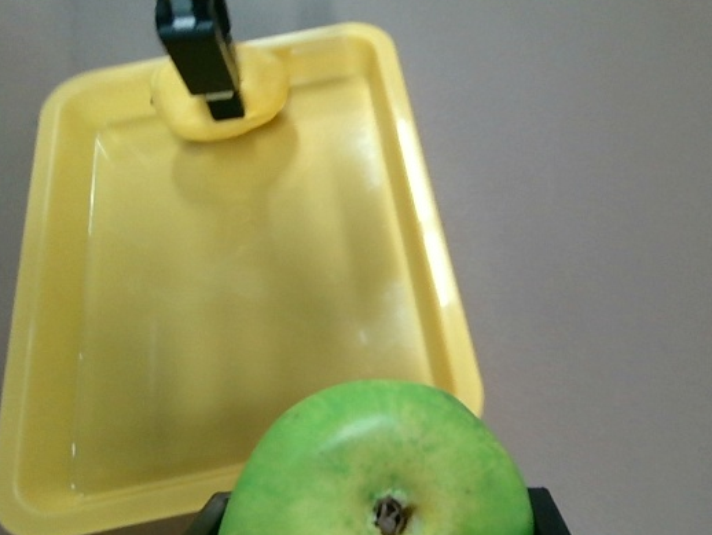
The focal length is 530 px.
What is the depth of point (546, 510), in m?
0.134
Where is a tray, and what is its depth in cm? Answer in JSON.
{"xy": [204, 285], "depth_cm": 35.1}
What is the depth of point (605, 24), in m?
0.431
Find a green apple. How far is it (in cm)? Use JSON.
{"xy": [378, 521], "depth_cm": 11.0}
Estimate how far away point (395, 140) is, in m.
0.361
